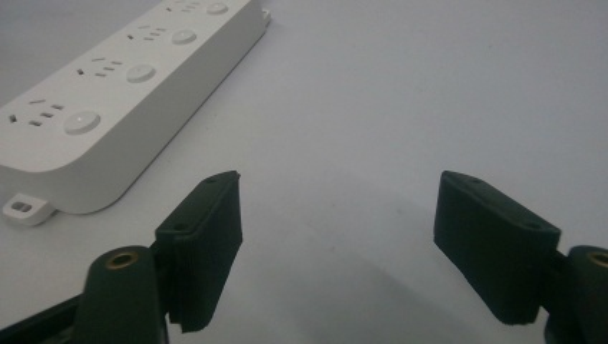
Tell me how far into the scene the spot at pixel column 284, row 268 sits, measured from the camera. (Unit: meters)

0.125 m

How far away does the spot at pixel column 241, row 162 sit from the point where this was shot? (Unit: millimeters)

165 mm

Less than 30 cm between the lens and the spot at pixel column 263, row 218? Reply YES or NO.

YES

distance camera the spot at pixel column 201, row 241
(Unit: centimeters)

6.7 cm

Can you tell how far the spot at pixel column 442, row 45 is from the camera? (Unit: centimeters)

23.3 cm

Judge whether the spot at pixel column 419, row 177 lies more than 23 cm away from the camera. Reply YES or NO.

NO

